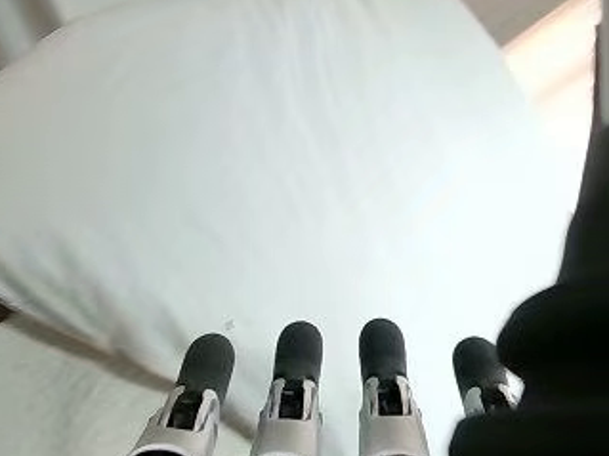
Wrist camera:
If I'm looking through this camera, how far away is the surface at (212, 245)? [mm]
approx. 405 mm

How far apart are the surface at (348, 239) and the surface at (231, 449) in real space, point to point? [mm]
approx. 185 mm

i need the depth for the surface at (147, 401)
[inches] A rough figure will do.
approx. 16 in

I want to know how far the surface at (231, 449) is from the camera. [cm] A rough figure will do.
approx. 40 cm

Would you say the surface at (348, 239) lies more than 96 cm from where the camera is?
no

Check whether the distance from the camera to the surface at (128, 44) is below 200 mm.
no

